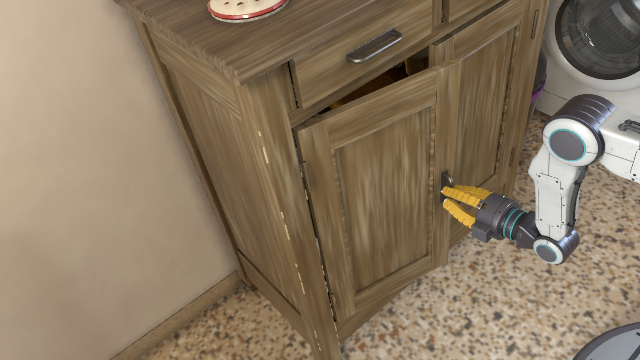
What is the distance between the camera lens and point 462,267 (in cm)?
158.7

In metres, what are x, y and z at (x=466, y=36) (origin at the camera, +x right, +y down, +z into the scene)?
(0.295, -0.289, 1.012)

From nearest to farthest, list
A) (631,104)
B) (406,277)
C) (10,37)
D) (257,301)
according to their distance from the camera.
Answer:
(10,37), (406,277), (257,301), (631,104)

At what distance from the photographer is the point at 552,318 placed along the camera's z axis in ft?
4.675

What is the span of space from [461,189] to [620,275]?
2.464ft

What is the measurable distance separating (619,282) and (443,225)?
2.177 feet

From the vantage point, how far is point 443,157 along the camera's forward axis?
1.060m

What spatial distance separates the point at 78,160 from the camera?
109.5 cm

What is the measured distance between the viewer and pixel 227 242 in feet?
4.850

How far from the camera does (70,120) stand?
1.042 m

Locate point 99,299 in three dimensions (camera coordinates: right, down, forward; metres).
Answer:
(-0.578, 0.313, 1.316)

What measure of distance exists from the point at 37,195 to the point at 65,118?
0.183 metres

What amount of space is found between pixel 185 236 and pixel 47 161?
448mm

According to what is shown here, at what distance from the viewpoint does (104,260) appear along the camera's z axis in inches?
49.87

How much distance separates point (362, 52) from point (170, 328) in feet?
3.628

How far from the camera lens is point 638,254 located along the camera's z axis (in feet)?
5.036

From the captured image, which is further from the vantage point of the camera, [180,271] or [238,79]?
[180,271]

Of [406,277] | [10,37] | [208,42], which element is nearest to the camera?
[208,42]

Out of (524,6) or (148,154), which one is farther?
(148,154)

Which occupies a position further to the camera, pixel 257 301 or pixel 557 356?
pixel 257 301

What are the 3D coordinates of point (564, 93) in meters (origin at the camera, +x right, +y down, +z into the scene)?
(0.933, -0.330, 1.915)

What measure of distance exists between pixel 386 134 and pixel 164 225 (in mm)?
696

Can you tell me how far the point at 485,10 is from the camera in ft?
3.371
